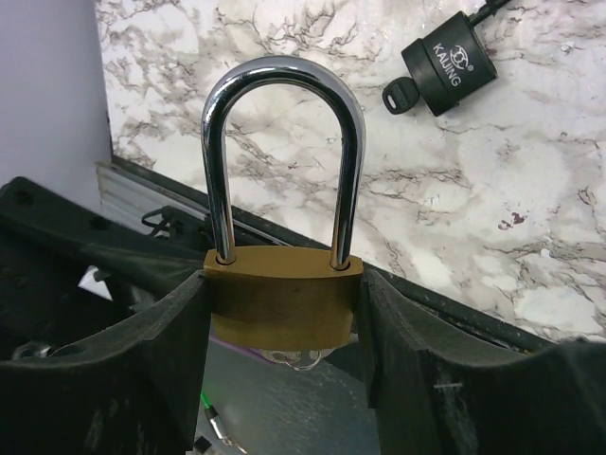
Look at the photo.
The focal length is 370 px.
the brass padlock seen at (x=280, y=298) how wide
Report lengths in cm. I'd estimate 4.5cm.
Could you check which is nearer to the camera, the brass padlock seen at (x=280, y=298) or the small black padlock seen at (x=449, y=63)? The brass padlock is nearer.
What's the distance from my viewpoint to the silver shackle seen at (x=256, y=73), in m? Roughly 0.089m from the viewpoint.
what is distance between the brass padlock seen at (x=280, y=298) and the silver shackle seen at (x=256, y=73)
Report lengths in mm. It comes to 74mm.
